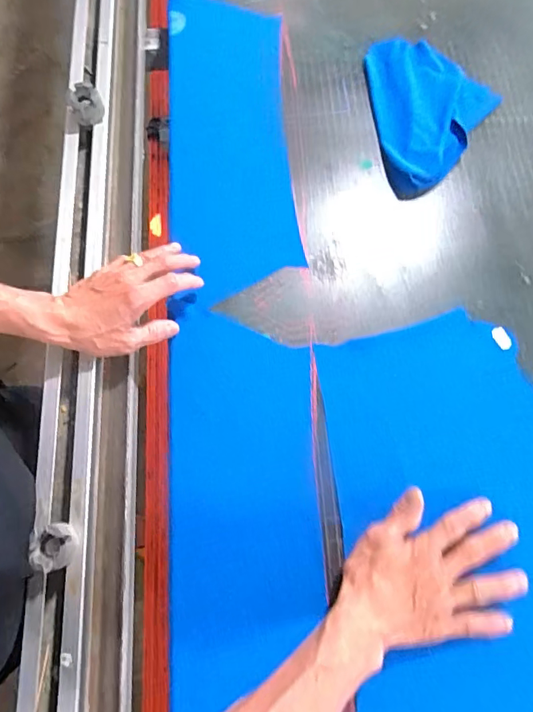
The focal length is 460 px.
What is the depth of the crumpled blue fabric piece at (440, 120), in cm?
56.5
